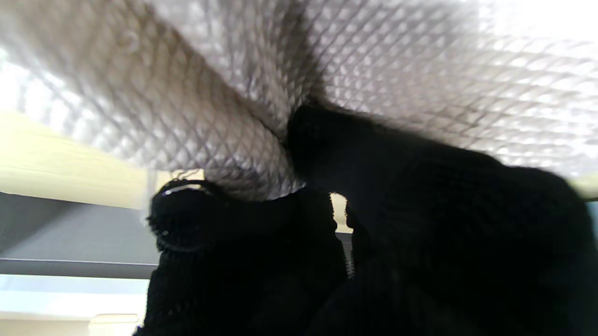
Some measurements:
Query: what depth is the spot at x=97, y=290 at
Answer in a sentence.
Result: In camera coordinates, the spot at x=97, y=290 has a depth of 432mm.
Query: Along the viewing direction, how far away is the spot at x=92, y=212? Answer in a sentence.
Result: Looking through the camera, the spot at x=92, y=212 is about 491mm away.
Query: distance camera the spot at x=85, y=319
Answer in a sentence.
Result: Judging by eye, the spot at x=85, y=319 is 438mm from the camera.
Query: Is the spot at x=94, y=229 less than 1100mm from the camera? Answer yes or no.
Result: yes
Query: From where this photo was taken, how far away is the spot at x=42, y=272? Tell me briefly.
Result: The spot at x=42, y=272 lies at roughly 435mm from the camera.
Query: Depth of the spot at x=58, y=265 from the viewer? Answer in a sentence.
Result: The z-distance from the camera to the spot at x=58, y=265 is 445mm.
Query: Estimate depth: the spot at x=117, y=306. Answer in a sentence.
Result: Judging by eye, the spot at x=117, y=306 is 443mm from the camera.
